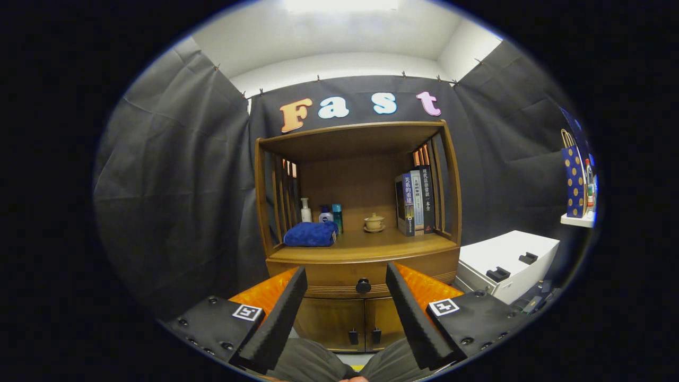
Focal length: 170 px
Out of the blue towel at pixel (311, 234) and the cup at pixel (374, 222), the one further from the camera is the cup.
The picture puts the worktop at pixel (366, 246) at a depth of 54 centimetres.
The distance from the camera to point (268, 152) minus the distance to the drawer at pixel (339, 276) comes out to 16 centimetres.
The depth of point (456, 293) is 7 centimetres.
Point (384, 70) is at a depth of 108 centimetres.
